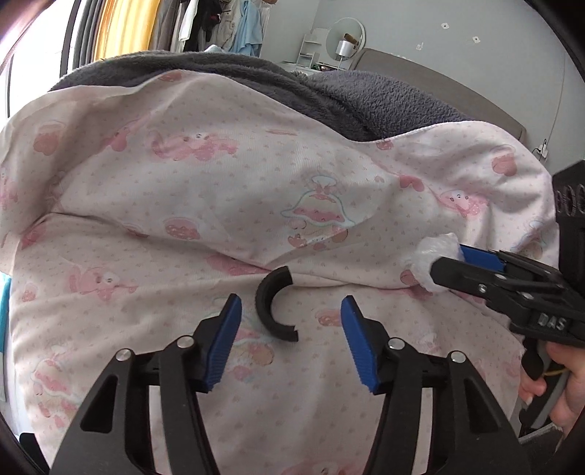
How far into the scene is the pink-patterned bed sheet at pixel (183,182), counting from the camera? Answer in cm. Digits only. 14.6
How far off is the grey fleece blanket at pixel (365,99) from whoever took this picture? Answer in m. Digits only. 0.223
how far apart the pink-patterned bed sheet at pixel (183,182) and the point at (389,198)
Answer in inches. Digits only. 6.5
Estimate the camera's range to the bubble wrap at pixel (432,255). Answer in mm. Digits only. 128
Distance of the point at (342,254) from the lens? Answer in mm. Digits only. 184
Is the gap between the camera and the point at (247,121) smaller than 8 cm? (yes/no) no
